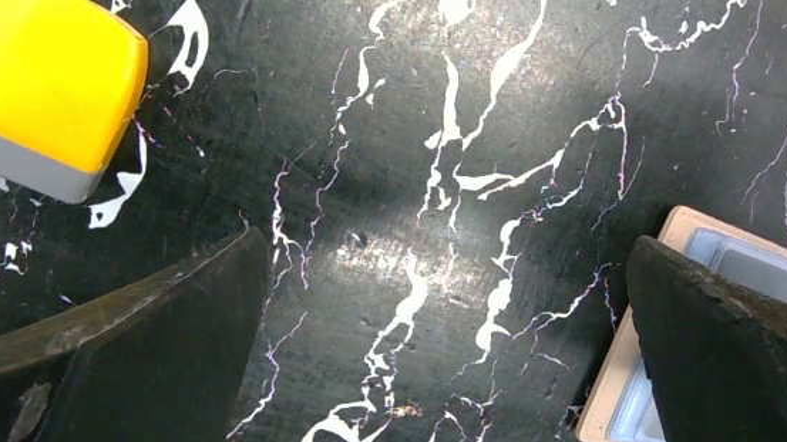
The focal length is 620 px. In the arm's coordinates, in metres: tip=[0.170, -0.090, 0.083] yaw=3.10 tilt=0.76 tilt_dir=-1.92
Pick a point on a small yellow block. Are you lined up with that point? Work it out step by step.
Small yellow block: at (33, 100)
Where the gripper would land if lowered straight down: (388, 196)
Gap right in the picture ~ -0.100 m
Gap up in the picture ~ 0.035 m
Picture right, in the arm's axes = (cos(yaw), sin(yaw)) = (cos(3.10), sin(3.10)) = (-0.999, 0.042)
Picture up, in the arm's axes = (-sin(yaw), cos(yaw)) = (-0.042, -0.999)
Move = gap right * picture right + gap up * picture up = -0.100 * (-0.999, 0.042) + 0.035 * (-0.042, -0.999) = (0.098, -0.039) m
Target = tip + move = (0.170, -0.090) + (0.098, -0.039) = (0.268, -0.129) m
Distance to move = sqrt(0.098**2 + (-0.039)**2) = 0.105 m
Lined up (within 0.02 m)? 0.105 >= 0.02, so no
